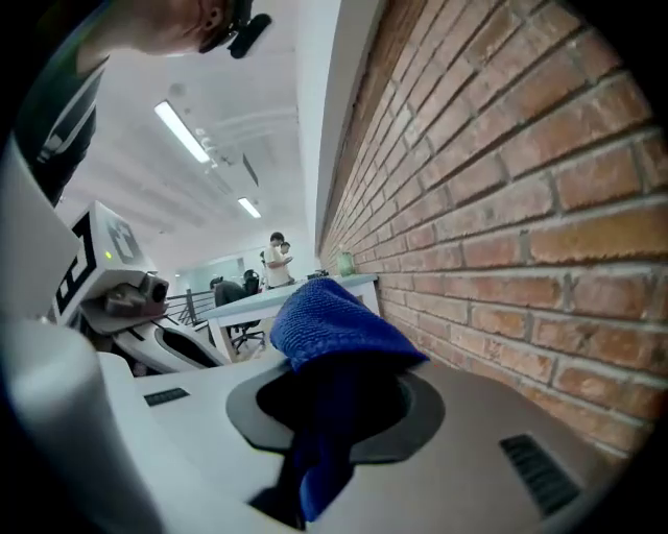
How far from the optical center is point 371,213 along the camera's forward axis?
64.5 centimetres

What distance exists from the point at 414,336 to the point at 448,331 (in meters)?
0.170

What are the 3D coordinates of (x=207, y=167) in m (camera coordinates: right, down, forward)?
(-2.153, -1.663, 1.914)

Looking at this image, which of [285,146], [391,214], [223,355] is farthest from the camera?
[285,146]

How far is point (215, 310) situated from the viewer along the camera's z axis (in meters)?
0.588

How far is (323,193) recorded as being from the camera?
1.201 meters

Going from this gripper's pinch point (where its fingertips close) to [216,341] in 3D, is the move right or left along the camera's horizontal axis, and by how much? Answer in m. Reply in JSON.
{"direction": "left", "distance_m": 0.556}

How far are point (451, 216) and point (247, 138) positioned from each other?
2.632 m

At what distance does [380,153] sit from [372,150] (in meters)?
0.066

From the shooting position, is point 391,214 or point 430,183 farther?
point 391,214

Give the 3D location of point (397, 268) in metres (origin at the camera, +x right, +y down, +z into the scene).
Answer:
(0.211, 0.006, 0.527)

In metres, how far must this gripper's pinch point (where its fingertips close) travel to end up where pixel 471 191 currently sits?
0.324

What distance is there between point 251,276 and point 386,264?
2.136 meters

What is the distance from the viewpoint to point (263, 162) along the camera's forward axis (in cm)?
246.0

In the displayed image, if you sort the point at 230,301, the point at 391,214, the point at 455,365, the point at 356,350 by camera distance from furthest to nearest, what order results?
the point at 230,301, the point at 391,214, the point at 455,365, the point at 356,350

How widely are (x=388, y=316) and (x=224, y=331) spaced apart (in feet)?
2.506

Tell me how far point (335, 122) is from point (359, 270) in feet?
2.631

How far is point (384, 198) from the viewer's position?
0.513 m

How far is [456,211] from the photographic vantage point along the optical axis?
0.830 ft

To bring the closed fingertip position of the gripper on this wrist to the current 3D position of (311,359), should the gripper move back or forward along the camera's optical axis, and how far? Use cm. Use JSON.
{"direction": "back", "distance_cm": 4.9}

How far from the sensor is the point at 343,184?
92.6 cm

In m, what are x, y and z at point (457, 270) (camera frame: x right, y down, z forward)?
(0.252, 0.008, 0.280)

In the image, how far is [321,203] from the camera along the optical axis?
1397 mm

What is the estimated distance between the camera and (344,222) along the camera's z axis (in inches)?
43.48

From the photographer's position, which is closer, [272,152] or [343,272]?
[343,272]

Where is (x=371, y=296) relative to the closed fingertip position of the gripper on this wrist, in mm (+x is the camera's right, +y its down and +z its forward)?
(165, 83, 596)

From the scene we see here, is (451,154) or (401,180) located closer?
(451,154)
